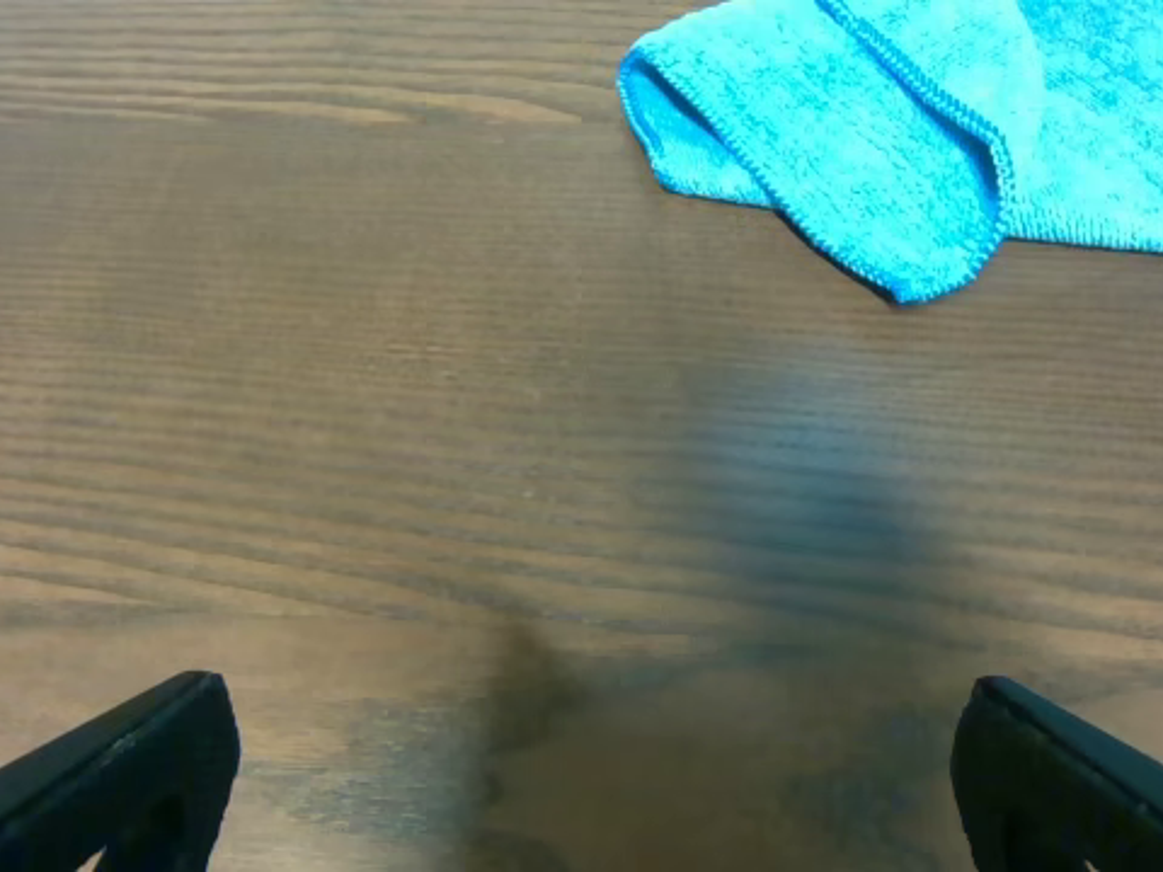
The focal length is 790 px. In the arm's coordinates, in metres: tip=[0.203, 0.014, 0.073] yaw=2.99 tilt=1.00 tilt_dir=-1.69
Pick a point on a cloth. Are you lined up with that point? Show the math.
Cloth: at (938, 124)
Going straight down, the gripper lands at: (601, 799)
Gap right in the picture ≈ 0.105 m
Gap up in the picture ≈ 0.188 m
Picture right, in the arm's axes = (cos(yaw), sin(yaw)) = (cos(2.99), sin(2.99)) = (-0.989, 0.151)
Picture up, in the arm's axes = (-sin(yaw), cos(yaw)) = (-0.151, -0.989)
Move = gap right × picture right + gap up × picture up = 0.105 × (-0.989, 0.151) + 0.188 × (-0.151, -0.989) = (-0.132, -0.170) m
Target = tip + move = (0.203, 0.014) + (-0.132, -0.170) = (0.071, -0.156) m
Length of the move = √((-0.132)² + (-0.170)²) = 0.215 m
Lined up (within 0.02 m)? 0.215 ≥ 0.02, so no
